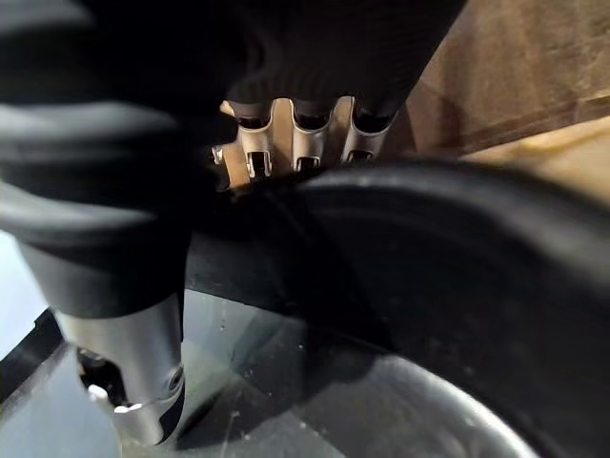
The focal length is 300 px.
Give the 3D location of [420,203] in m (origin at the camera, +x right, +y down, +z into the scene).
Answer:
(0.030, -0.009, 0.069)

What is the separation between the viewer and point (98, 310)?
0.061 meters

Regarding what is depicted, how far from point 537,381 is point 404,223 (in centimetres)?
4.7

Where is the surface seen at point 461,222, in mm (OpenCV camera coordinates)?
(37, -4, 66)

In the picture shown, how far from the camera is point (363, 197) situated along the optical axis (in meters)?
0.075

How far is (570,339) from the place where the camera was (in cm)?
6.1

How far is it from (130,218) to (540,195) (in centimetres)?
7.9

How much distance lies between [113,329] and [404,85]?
0.093m

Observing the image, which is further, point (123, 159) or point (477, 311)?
point (477, 311)

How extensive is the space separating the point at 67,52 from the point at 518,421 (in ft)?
0.386

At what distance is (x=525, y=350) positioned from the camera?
69 mm

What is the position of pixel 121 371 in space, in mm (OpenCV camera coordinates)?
(-40, 31, 72)

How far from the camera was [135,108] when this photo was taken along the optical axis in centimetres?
4.4

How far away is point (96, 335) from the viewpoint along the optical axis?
2.53 inches

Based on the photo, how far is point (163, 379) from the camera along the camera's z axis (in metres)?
0.079

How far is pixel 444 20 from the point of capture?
0.199ft

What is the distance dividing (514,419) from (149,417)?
9.6 centimetres

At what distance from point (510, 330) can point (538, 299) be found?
0.011 meters

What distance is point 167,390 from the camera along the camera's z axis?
3.19 inches

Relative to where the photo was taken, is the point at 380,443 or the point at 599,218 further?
the point at 380,443

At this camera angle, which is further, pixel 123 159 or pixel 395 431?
pixel 395 431
